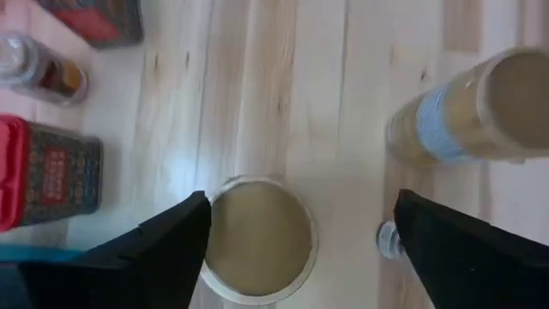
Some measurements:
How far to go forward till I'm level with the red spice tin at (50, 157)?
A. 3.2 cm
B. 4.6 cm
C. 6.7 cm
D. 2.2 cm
C.
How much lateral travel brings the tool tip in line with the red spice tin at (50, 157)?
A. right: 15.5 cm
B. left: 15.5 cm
B.
